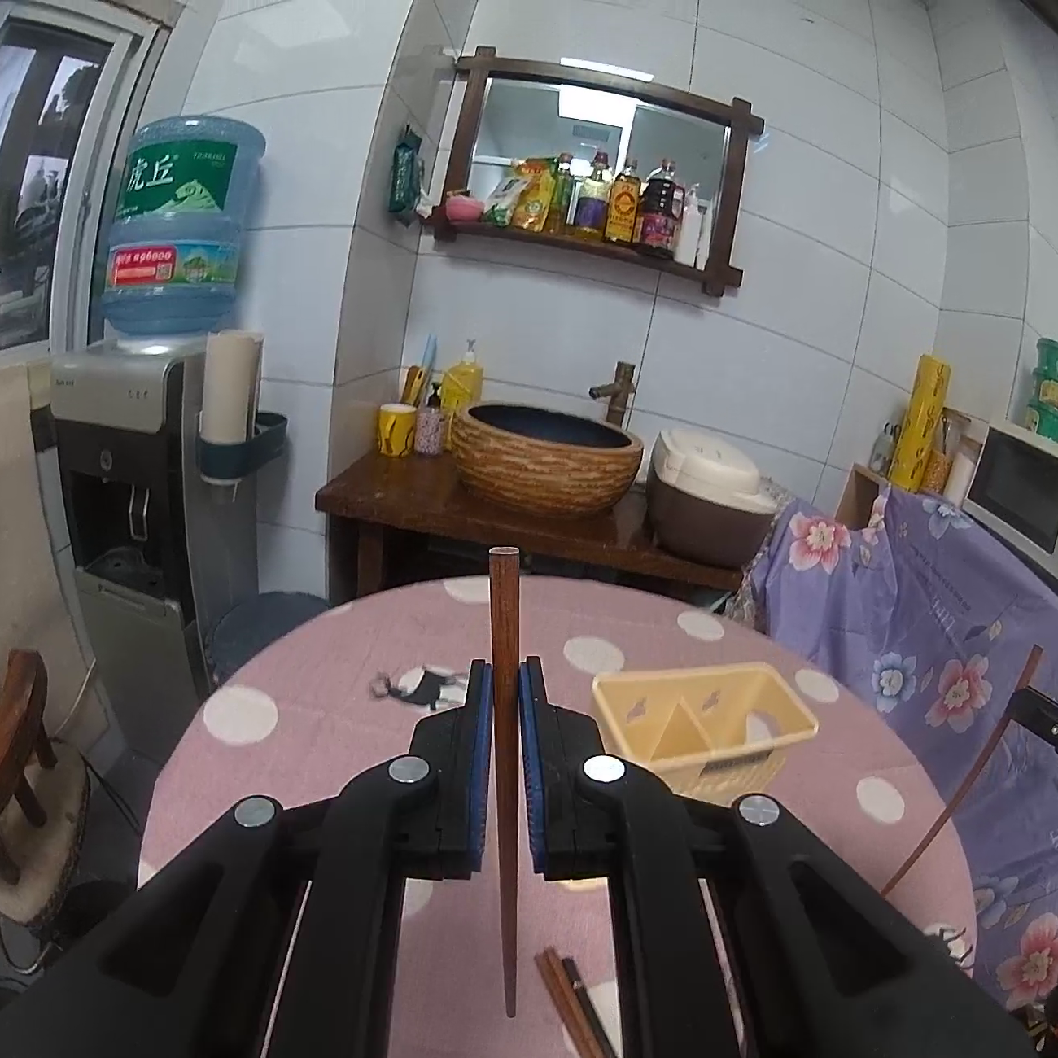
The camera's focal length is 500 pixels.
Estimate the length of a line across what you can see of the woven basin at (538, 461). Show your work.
Actual size ≈ 34.1 cm
Opposite edges: (453, 443), (633, 479)
Size in pixels = sqrt((633 - 453)^2 + (479 - 443)^2) = 184 px
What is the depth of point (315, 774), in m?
0.345
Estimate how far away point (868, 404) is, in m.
1.093
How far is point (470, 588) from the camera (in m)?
0.643
